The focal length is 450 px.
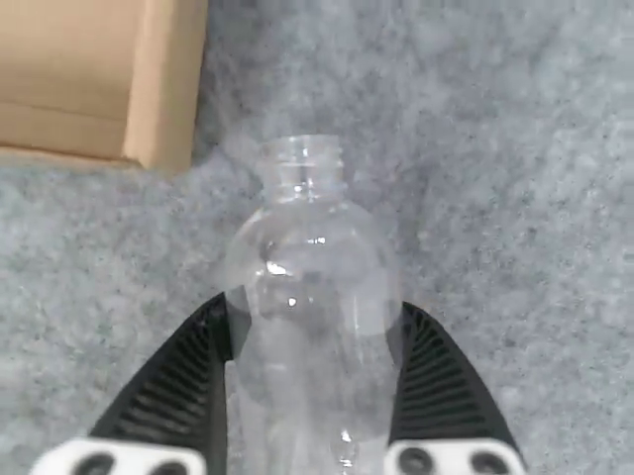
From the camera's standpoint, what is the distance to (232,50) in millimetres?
130

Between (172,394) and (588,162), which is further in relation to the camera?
(588,162)

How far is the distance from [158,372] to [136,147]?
45 mm

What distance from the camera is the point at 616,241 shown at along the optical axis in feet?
0.52

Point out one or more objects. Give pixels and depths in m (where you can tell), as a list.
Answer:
- open bottle (309, 198)
- cardboard box (163, 80): 0.079 m

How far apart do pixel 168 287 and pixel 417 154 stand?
0.09 meters

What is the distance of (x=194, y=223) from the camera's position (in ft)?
0.44

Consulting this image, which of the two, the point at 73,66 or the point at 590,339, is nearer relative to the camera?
the point at 73,66

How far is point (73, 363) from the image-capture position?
134mm

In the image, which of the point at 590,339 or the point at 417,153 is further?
the point at 590,339

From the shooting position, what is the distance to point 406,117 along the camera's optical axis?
0.461 feet

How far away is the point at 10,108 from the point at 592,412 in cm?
21.6

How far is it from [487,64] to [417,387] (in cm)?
10.5

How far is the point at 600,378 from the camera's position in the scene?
0.17 meters

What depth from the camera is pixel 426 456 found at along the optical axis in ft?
0.25

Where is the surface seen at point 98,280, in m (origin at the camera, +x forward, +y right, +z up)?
(0.132, -0.067, -0.012)

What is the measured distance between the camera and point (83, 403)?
0.444 feet

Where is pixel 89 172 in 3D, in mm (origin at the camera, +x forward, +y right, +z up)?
(128, -68, 19)
